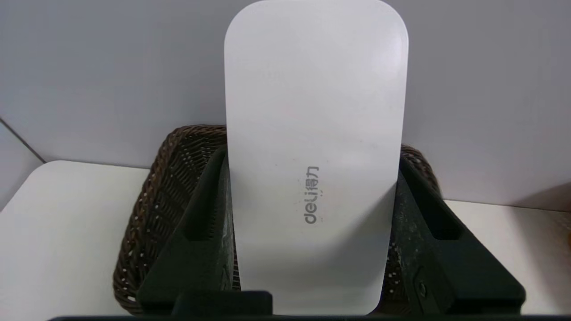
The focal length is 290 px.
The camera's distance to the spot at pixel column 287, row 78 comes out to 13.1 centimeters.
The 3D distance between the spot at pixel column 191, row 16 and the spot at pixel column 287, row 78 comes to 15.2 centimeters.
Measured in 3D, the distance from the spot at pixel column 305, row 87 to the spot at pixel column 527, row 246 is 42.4 centimeters.
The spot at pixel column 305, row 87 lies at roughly 13.2 centimeters from the camera.
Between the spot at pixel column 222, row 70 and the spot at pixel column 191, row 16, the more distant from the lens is the spot at pixel column 222, row 70.
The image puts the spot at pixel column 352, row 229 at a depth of 15.0 centimeters.
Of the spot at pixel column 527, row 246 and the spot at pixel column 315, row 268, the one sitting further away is the spot at pixel column 527, row 246.
